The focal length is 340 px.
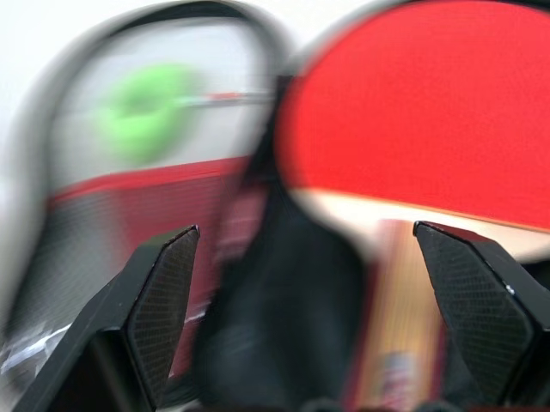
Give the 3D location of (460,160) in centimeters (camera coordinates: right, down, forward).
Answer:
(9.8, -2.4, 17.4)

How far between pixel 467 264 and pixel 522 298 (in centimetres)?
1.6

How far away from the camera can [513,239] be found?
15.2cm

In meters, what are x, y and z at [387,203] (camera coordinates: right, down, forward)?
(0.059, -0.001, 0.171)

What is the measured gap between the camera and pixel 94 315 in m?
0.06

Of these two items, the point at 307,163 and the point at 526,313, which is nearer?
the point at 526,313

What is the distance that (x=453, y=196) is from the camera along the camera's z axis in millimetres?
166

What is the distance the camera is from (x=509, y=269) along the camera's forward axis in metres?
0.07

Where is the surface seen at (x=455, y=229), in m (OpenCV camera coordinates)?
(0.050, 0.006, 0.091)

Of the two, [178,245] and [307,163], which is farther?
[307,163]

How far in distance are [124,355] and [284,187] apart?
13.1 cm

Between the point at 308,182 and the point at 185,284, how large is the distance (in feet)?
0.34

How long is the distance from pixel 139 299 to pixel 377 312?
0.372 feet

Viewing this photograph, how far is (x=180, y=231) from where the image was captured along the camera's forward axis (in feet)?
0.31

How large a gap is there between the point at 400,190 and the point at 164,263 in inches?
5.29

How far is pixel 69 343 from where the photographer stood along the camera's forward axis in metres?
0.06

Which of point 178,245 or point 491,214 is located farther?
point 491,214

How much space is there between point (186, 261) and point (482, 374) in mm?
76

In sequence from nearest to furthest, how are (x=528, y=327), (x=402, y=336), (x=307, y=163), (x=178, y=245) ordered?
(x=528, y=327)
(x=178, y=245)
(x=402, y=336)
(x=307, y=163)

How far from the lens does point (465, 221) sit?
16.0 centimetres

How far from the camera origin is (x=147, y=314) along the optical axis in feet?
0.22

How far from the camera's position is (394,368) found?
13.5 cm

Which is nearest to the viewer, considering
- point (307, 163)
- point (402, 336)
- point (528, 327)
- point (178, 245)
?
point (528, 327)
